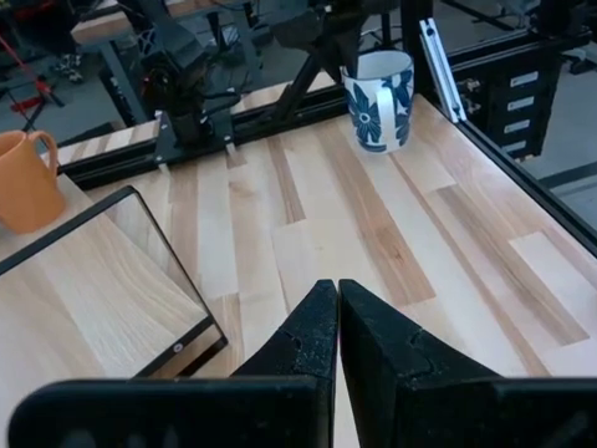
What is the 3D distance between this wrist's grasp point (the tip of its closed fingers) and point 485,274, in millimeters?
291

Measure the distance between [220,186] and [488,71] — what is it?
0.442 m

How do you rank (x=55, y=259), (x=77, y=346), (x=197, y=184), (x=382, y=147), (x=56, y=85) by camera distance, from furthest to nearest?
(x=56, y=85) → (x=197, y=184) → (x=382, y=147) → (x=55, y=259) → (x=77, y=346)

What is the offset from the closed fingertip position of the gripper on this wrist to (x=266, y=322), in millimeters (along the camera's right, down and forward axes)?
(-39, 70, 259)

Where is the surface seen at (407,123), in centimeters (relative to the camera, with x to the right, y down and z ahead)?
(13.6, -12.5, 50.5)

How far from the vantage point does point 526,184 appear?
0.425 meters

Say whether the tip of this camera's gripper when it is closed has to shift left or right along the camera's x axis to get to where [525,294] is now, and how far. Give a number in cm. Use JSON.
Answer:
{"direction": "right", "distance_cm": 17.8}

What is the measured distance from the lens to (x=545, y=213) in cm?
39.1

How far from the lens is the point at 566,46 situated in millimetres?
617

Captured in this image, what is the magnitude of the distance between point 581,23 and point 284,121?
1.533 feet

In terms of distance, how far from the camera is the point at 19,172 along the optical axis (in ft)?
1.400

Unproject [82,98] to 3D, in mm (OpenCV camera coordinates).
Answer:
(-1958, -1134, 3643)

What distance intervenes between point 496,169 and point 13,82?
16.663ft

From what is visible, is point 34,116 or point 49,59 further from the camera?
point 49,59

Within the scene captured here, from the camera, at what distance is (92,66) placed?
418.8 cm

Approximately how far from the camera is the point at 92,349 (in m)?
0.332

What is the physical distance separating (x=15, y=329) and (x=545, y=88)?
785mm

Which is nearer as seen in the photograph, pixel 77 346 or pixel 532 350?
pixel 532 350

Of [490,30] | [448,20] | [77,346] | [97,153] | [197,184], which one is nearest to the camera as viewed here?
[77,346]

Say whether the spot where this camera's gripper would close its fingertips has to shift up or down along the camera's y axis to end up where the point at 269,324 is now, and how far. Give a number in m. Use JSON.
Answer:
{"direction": "down", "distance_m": 0.071}

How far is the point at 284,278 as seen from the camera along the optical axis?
1.329 ft

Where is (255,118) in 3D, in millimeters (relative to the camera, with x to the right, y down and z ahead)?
(-69, -169, 649)

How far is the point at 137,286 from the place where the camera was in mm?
376

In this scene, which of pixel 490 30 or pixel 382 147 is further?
pixel 490 30

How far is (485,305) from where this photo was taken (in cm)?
33.1

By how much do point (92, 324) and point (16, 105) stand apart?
420.6cm

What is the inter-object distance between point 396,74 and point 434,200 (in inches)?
5.78
